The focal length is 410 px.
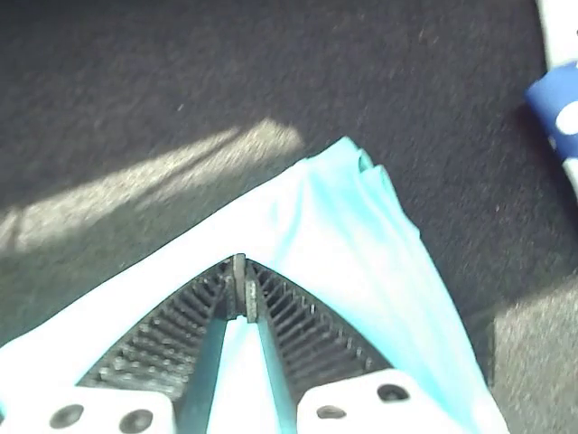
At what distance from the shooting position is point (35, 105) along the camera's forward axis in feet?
0.52

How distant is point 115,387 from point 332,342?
46 millimetres

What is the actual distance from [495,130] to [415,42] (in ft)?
0.15

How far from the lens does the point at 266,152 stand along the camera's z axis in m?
0.16

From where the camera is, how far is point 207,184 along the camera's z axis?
0.16 m

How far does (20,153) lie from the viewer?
0.516 feet

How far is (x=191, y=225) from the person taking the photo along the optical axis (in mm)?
160

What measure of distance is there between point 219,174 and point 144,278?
1.92 inches

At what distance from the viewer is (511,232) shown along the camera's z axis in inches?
6.55

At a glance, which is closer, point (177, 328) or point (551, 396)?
point (177, 328)

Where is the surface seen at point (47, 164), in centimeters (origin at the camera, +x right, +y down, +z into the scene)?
(-8.9, -1.8, 15.8)

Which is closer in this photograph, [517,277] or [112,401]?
[112,401]

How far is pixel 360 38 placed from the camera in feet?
0.53

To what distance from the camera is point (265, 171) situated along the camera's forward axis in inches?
6.32

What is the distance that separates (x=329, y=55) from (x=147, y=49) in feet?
0.23

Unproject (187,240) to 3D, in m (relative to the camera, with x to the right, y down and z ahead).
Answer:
(-0.036, 0.012, 0.159)

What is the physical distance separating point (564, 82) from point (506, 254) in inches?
2.64

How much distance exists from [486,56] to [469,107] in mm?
21

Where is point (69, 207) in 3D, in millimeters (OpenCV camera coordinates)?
(-81, -1, 159)

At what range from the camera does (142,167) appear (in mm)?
159

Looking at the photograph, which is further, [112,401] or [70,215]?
[70,215]
